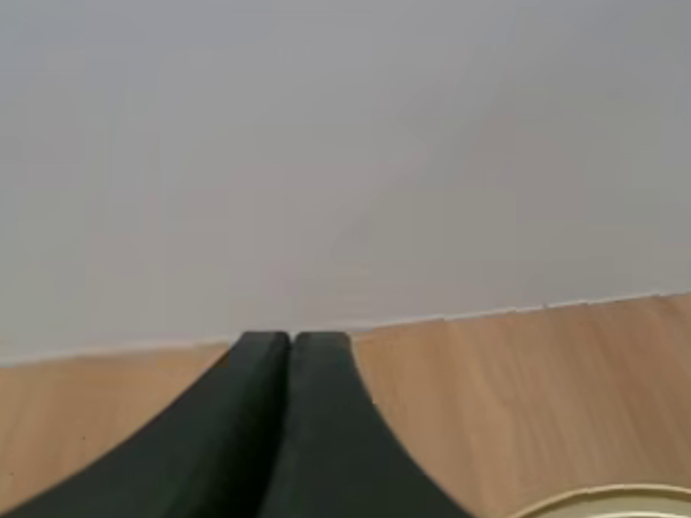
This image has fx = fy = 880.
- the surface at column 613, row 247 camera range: 52.3 centimetres
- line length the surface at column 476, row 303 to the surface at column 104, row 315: 22.4 centimetres
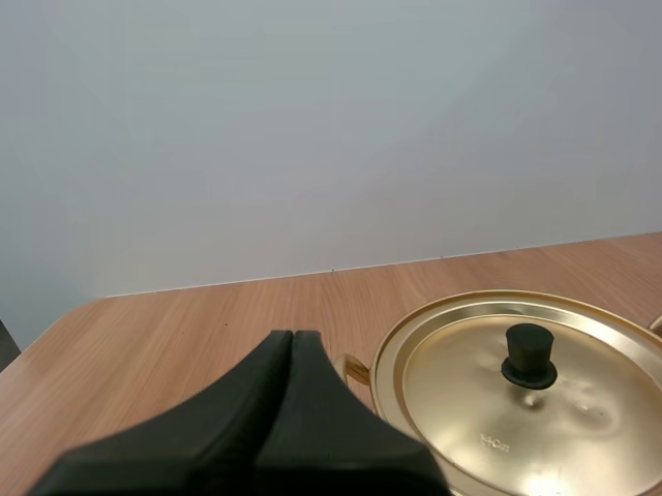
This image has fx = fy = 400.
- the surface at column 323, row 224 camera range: 48.9 centimetres
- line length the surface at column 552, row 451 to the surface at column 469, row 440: 3.6 centimetres
